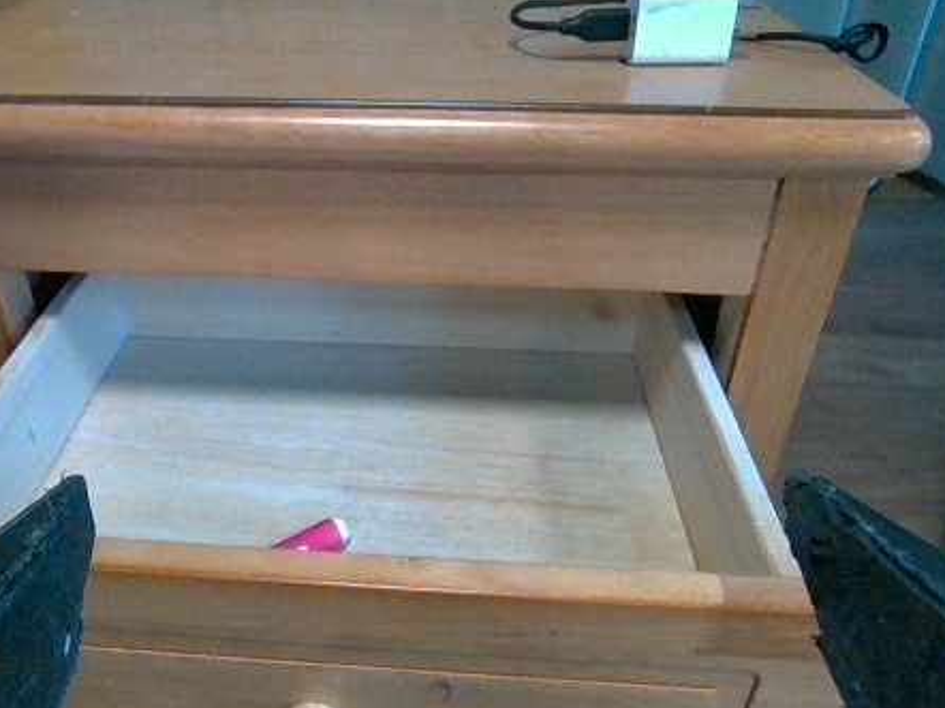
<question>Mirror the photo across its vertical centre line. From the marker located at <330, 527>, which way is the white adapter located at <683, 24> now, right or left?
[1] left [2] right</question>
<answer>1</answer>
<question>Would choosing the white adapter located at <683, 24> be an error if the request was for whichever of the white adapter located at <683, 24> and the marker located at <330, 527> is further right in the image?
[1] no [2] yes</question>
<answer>1</answer>
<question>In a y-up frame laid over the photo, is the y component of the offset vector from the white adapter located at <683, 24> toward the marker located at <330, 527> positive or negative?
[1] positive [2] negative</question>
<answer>2</answer>
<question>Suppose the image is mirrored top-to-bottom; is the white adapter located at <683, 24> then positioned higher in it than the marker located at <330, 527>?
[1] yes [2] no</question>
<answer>2</answer>
